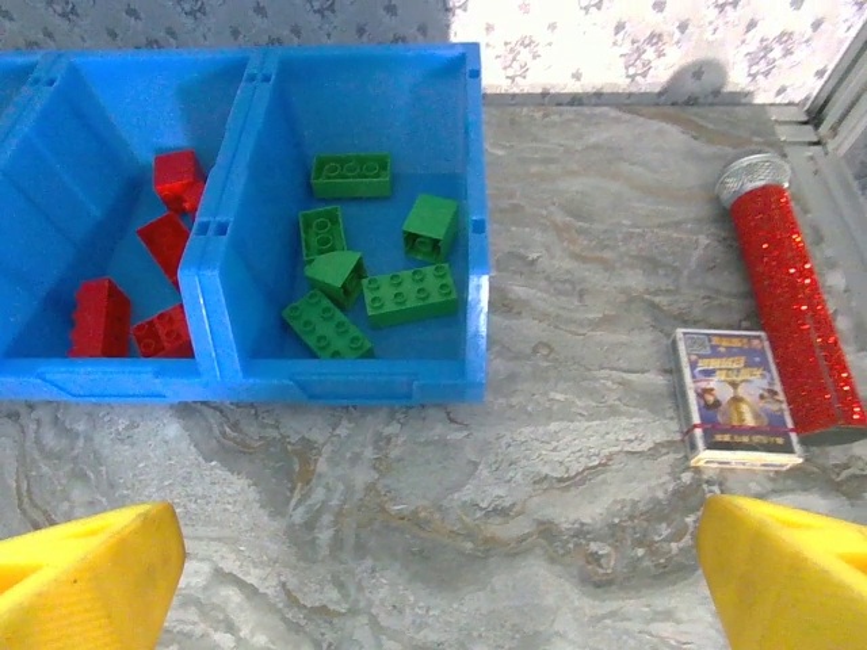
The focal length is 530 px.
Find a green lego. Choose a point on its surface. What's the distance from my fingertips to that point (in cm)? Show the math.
Where the fingertips would meet: at (441, 525), depth ≈ 9.3 cm
Green lego: at (408, 297), depth ≈ 37.1 cm
Ahead = object depth - fingertip depth = 37.1 - 9.3 = 27.8 cm
Right of the fingertips ≈ -2.0 cm
Down from the fingertips ≈ -5.5 cm
Distance = √(ahead² + right² + down²) = √(27.8² + (-2.0)² + (-5.5)²) = 28.4 cm
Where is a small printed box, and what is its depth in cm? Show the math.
Position in the image: (736, 419)
Edge pixels: (727, 331), (744, 465)
Apparent size = √((744 - 727)² + (465 - 331)²) = 135 px
True size ≈ 8.9 cm
Depth = focal length · true size / apparent size = 530 · 8.9 / 135 = 34.9 cm
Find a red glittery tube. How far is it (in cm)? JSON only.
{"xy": [817, 378], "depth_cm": 31.5}
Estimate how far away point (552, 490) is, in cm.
32.2
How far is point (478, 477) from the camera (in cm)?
32.8
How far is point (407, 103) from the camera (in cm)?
39.4
